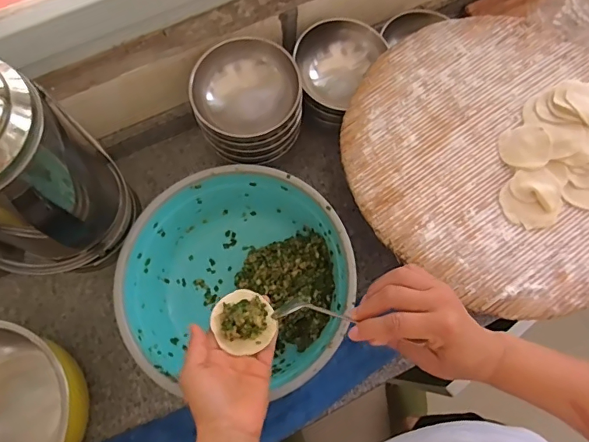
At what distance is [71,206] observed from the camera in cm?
55.1

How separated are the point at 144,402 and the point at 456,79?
0.621 m

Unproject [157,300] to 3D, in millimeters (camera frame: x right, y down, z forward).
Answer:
(-189, 110, 638)

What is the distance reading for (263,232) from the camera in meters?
0.687

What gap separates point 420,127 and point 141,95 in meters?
0.384

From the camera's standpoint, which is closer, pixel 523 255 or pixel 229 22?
pixel 523 255

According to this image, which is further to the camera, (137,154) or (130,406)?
(137,154)

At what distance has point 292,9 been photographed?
64.2cm

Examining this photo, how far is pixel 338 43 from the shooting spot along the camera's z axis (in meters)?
0.665

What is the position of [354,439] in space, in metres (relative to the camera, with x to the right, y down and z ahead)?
(0.211, 0.763, 1.593)

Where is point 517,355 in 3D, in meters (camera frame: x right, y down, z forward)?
(0.200, 0.121, 0.404)

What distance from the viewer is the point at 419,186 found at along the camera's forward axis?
594mm

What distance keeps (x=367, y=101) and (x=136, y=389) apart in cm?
50.8

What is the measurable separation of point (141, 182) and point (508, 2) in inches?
28.22

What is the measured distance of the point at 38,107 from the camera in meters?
0.442

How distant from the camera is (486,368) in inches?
15.33

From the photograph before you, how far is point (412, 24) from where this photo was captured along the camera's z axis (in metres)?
0.800

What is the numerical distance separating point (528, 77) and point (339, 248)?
0.366 meters

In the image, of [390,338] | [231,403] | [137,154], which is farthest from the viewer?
[137,154]

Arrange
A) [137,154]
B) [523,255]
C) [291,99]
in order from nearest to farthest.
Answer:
[523,255] < [291,99] < [137,154]

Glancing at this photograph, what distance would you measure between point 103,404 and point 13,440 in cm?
13.1

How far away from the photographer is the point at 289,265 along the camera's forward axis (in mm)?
620

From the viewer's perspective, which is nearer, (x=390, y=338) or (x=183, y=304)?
(x=390, y=338)
